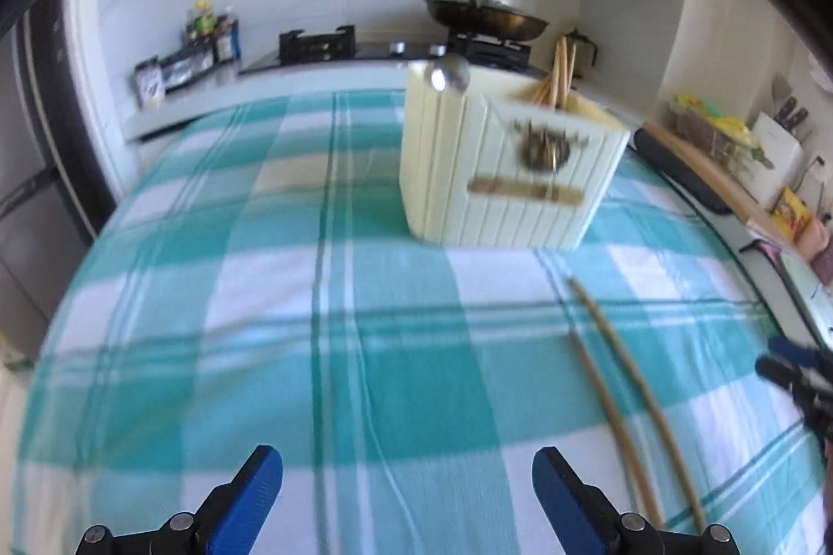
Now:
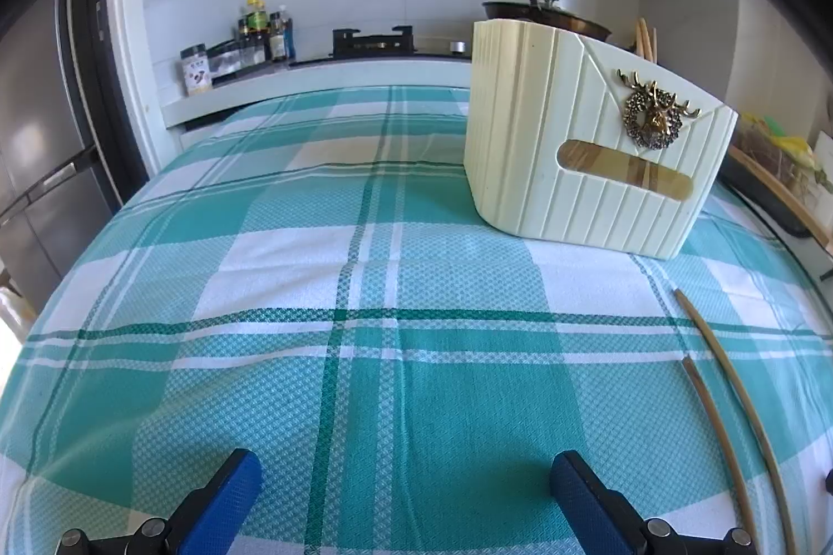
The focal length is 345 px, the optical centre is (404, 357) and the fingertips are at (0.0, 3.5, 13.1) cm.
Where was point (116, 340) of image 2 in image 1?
[140, 352]
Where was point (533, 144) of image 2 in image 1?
[447, 182]
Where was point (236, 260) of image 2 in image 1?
[229, 279]
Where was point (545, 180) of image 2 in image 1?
[458, 206]
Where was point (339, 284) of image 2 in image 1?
[311, 295]
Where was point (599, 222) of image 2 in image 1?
[503, 231]
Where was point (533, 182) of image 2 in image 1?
[449, 208]
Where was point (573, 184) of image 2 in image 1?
[480, 208]
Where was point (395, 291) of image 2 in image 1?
[351, 298]
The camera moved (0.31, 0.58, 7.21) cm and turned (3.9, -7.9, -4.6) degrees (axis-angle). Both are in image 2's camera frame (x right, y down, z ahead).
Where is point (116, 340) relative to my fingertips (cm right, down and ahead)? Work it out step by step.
Same point in image 1: (140, 352)
Lens distortion: too large to triangulate
Estimated depth ≈ 14.3 cm
Right of the camera ≈ -16.2 cm
Down from the camera ≈ -1.0 cm
Offset = (right, down, depth) − fingertips = (-16.2, -1.0, 14.3) − (0.0, 3.5, 13.1) = (-16.2, -4.5, 1.2) cm
Between the fingers? no
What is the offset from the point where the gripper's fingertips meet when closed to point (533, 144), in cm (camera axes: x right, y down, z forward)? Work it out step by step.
Same point in image 1: (447, 182)
Lens distortion: too large to triangulate
Estimated depth ≈ 13.9 cm
Right of the camera ≈ 6.4 cm
Down from the camera ≈ -10.6 cm
Offset = (right, down, depth) − fingertips = (6.4, -10.6, 13.9) − (0.0, 3.5, 13.1) = (6.4, -14.1, 0.8) cm
Between the fingers? no
